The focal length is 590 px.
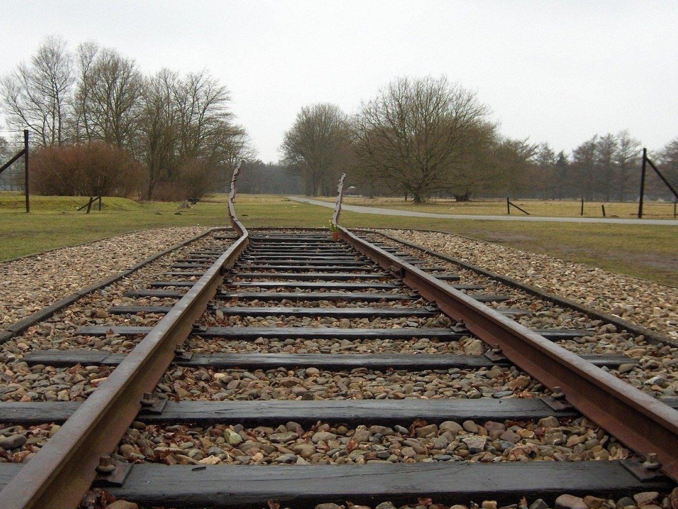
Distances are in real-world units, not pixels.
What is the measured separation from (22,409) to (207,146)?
151 feet

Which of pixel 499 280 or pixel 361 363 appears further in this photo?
pixel 499 280

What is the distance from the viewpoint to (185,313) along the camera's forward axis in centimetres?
363

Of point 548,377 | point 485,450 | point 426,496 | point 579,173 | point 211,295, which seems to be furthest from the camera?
point 579,173

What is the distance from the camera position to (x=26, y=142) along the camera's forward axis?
60.2 ft

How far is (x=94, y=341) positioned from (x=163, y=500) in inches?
82.5

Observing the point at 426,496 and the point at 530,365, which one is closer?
the point at 426,496

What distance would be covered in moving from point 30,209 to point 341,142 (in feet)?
118

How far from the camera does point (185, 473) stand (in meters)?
1.87

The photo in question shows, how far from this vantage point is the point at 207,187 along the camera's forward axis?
1742 inches

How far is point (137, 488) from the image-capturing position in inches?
69.7

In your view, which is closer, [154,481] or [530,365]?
[154,481]

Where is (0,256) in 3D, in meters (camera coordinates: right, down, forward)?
(-4.73, 0.03, 8.20)

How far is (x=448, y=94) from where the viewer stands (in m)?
39.4

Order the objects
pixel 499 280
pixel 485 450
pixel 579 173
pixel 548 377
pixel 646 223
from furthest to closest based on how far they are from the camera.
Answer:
pixel 579 173
pixel 646 223
pixel 499 280
pixel 548 377
pixel 485 450

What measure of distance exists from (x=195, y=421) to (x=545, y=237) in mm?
11906

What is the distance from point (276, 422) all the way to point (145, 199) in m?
41.5

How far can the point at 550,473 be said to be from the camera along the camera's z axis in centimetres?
192

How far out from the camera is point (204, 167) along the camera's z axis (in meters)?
43.7

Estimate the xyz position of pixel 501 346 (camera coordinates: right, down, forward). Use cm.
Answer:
(92, 52, 336)

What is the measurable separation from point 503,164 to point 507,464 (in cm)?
5049

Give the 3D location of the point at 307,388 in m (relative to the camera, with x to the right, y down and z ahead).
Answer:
(-0.15, 0.64, 2.82)

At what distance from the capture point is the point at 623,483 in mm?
1866
